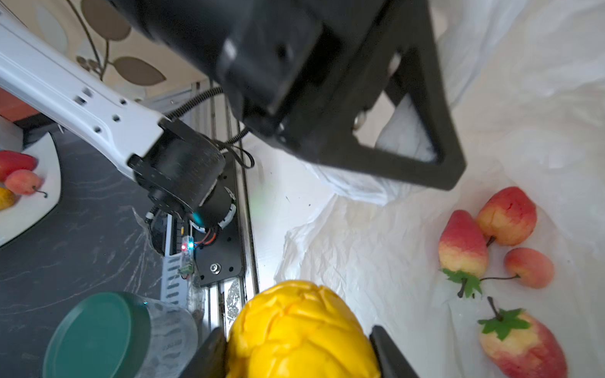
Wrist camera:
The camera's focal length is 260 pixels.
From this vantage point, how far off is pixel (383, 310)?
0.29 m
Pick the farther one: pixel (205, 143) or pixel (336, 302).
pixel (205, 143)
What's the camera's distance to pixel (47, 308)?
0.36 m
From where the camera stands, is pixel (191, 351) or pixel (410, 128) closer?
pixel (410, 128)
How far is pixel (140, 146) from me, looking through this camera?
0.25 m
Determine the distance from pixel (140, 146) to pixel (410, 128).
0.24 m
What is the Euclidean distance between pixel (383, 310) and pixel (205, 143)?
0.27 m
